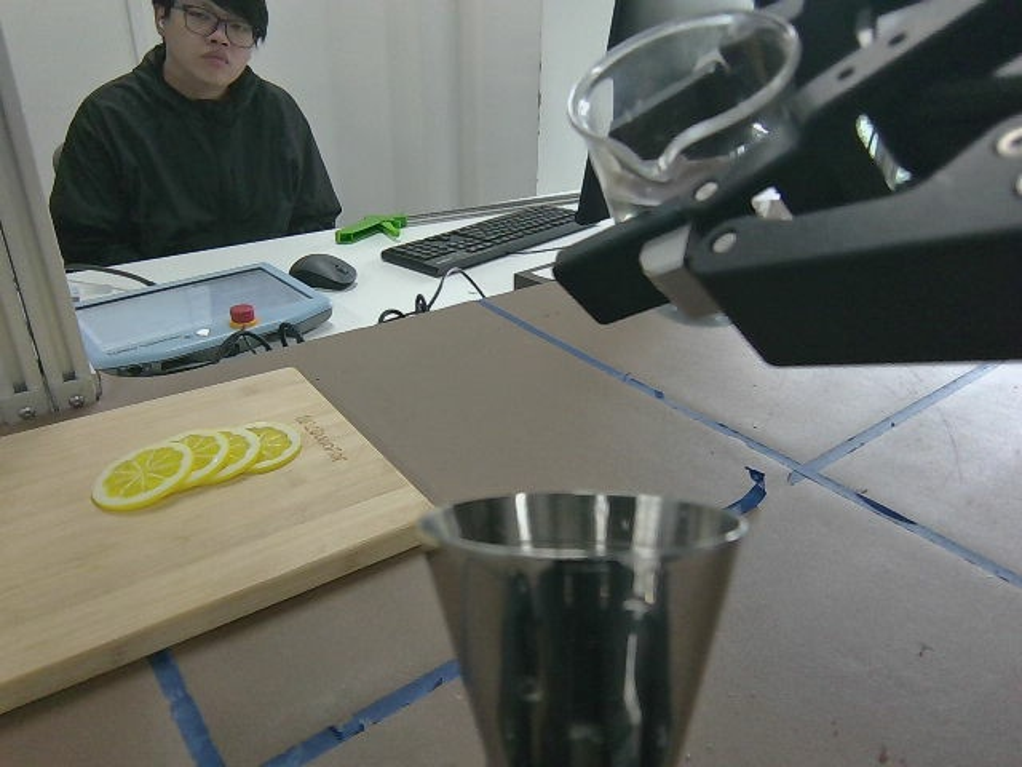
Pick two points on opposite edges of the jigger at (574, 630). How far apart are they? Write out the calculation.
True span ~ 3.8 cm
Edge pixels: (449, 630), (713, 630)
Span in the image = 713 - 449 = 264 px
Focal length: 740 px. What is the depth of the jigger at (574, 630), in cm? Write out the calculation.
Distance from the camera = focal length * true span / span in the image = 740 * 3.8 / 264 = 10.7 cm
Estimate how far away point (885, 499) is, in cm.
48.0
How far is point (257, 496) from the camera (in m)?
0.444
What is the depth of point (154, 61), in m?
1.419
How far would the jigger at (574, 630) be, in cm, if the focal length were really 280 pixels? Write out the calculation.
Distance from the camera = focal length * true span / span in the image = 280 * 3.8 / 264 = 4.0 cm
